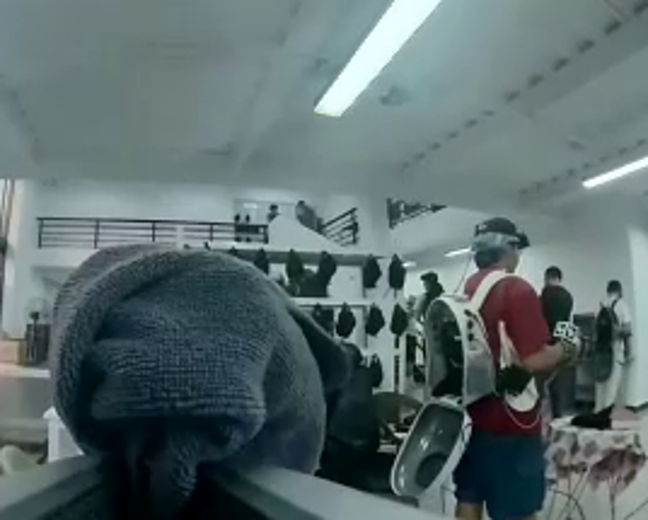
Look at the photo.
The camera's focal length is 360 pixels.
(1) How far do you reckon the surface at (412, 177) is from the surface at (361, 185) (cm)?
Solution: Estimated: 59.0 centimeters.
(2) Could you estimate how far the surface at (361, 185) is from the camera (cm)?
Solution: Its depth is about 420.9 centimeters.
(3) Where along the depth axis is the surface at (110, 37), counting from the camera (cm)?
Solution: The surface at (110, 37) sits about 172.1 centimeters away.
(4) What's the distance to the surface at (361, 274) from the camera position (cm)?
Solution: Looks like 337.6 centimeters.
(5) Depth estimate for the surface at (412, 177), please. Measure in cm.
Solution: 431.5 centimeters.
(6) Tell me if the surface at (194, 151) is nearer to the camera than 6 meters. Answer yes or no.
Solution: yes
